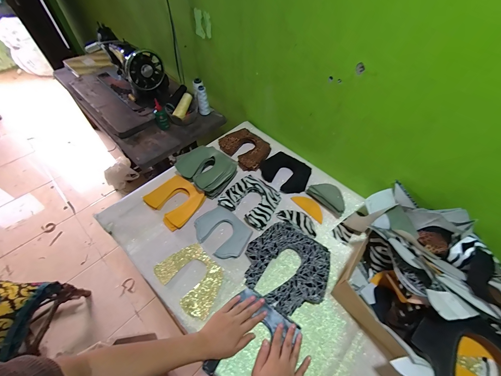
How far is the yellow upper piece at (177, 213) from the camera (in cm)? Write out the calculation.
Edge pixels: (165, 225), (202, 191)
Physical size ≈ 14.9 cm
Apparent size = √((202 − 165)² + (225 − 191)²) = 50 px
Focal length ≈ 230 px
Depth = focal length × physical size / apparent size = 230 × 14.9 / 50 = 68.5 cm
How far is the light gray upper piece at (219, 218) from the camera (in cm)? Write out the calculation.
Edge pixels: (201, 215), (243, 251)
Physical size ≈ 15.1 cm
Apparent size = √((243 − 201)² + (251 − 215)²) = 55 px
Depth = focal length × physical size / apparent size = 230 × 15.1 / 55 = 63.1 cm
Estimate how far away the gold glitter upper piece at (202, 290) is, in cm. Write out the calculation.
Edge pixels: (158, 263), (205, 318)
Physical size ≈ 18.1 cm
Apparent size = √((205 − 158)² + (318 − 263)²) = 72 px
Depth = focal length × physical size / apparent size = 230 × 18.1 / 72 = 57.8 cm
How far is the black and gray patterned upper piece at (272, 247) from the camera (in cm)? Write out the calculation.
Edge pixels: (286, 222), (286, 315)
Physical size ≈ 23.3 cm
Apparent size = 315 − 222 = 93 px
Depth = focal length × physical size / apparent size = 230 × 23.3 / 93 = 57.6 cm
